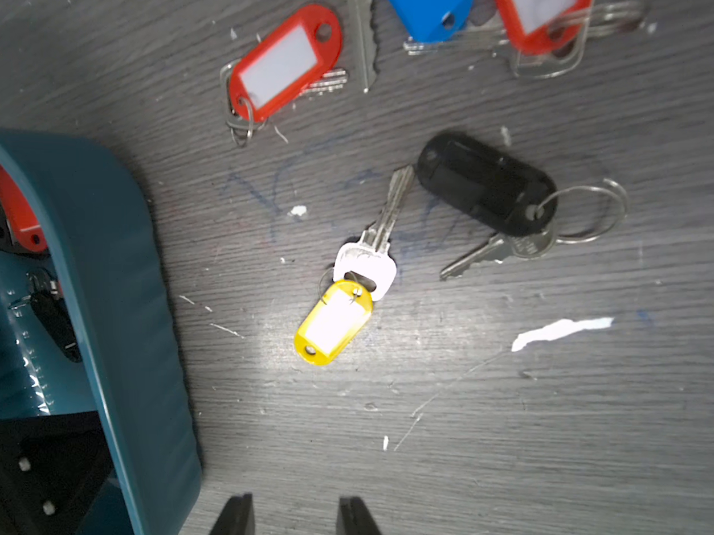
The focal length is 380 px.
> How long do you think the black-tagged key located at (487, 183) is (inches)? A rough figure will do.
Somewhere around 2 in.
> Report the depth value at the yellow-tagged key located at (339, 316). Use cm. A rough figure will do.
It's roughly 17 cm from the lens.
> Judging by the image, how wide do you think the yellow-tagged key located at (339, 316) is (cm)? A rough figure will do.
Best guess: 2 cm.
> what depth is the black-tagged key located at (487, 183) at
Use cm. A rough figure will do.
Estimated at 13 cm.
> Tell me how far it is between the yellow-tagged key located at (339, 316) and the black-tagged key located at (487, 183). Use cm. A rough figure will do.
approx 8 cm
